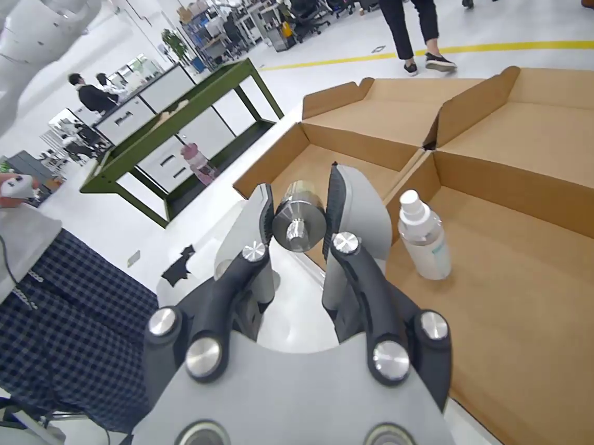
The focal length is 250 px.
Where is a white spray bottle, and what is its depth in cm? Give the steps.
Position in the image: (424, 239)
Edges: (404, 243), (443, 228)
Apparent size = √((443 − 404)² + (243 − 228)²) = 42 px
Physical size ≈ 3.8 cm
Depth = focal length × physical size ÷ apparent size = 250 × 3.8 ÷ 42 = 22.6 cm
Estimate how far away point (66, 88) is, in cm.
447.0
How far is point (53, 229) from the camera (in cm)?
58.6
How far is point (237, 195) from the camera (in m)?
0.628
